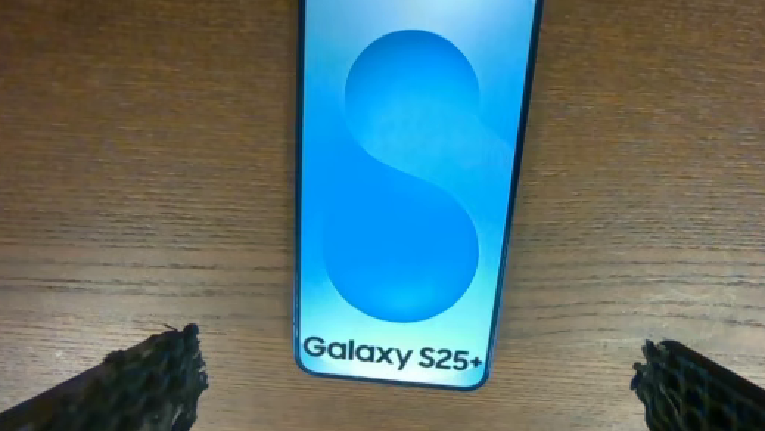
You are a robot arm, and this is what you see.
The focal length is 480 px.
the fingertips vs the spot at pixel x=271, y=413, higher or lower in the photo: Higher.
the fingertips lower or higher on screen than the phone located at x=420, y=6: Lower.
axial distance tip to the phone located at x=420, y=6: 4 in.
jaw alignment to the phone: Left: 0 in, then up: 2 in.
